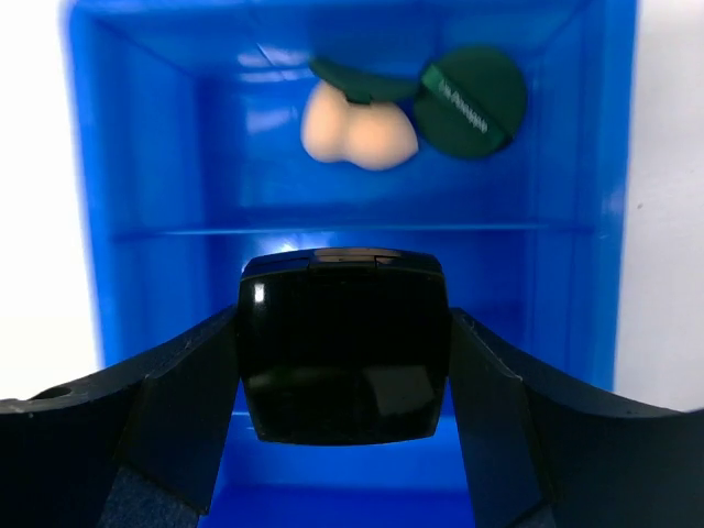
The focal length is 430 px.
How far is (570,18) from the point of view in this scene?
0.162 m

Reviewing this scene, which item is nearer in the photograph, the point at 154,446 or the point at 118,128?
the point at 154,446

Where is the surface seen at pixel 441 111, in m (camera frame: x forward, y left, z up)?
(0.209, -0.039, 0.072)

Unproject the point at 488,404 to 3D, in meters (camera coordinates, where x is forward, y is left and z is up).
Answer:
(0.097, -0.029, -0.032)

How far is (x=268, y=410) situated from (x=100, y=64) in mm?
142

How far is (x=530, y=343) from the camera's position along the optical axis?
22.7 centimetres

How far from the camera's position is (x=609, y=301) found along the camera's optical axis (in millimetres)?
155

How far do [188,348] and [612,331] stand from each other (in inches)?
5.63

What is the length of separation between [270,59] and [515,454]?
0.658ft

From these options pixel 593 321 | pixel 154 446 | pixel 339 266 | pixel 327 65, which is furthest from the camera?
pixel 327 65

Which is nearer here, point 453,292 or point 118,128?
point 118,128

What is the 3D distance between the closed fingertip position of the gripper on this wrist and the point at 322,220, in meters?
0.100

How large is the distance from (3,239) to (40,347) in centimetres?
6.9

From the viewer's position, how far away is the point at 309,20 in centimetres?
16.6

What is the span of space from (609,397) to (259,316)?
0.091 m

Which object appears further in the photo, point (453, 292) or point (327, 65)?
point (453, 292)

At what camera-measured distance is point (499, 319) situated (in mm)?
239

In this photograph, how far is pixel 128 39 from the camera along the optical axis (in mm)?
176

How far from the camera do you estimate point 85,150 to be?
16.1cm

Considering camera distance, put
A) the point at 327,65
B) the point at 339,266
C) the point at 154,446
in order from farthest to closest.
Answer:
the point at 327,65, the point at 339,266, the point at 154,446

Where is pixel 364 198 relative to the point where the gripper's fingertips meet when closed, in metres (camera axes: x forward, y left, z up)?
(0.086, -0.007, 0.053)

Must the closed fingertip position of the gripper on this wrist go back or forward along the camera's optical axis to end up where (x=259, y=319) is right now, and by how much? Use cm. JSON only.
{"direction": "back", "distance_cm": 2.1}

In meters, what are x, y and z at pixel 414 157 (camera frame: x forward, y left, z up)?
(0.230, -0.028, 0.055)

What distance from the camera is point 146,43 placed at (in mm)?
182

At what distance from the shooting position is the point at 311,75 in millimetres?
227

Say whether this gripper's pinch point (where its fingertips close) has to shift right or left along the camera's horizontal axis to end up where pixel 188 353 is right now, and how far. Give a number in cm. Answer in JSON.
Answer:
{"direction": "left", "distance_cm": 3.5}

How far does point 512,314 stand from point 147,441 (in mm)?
199
